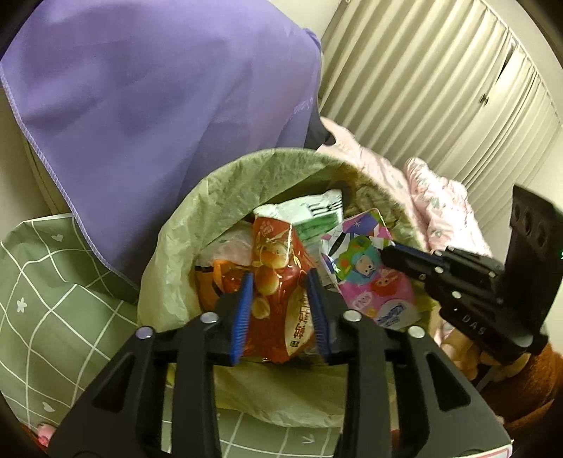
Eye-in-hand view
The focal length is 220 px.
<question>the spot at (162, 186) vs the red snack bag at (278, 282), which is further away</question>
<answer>the spot at (162, 186)</answer>
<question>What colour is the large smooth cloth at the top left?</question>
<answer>It is purple.</answer>
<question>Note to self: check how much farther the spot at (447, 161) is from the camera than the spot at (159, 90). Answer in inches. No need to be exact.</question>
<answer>44 inches</answer>
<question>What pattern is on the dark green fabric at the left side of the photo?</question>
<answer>It has pale crossing lines that form a check, with small flower shapes.</answer>
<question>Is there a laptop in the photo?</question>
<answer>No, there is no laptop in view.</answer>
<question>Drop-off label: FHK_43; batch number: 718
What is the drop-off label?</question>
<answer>The drop-off label is FHK_43.</answer>
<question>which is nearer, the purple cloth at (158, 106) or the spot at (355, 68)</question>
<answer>the purple cloth at (158, 106)</answer>
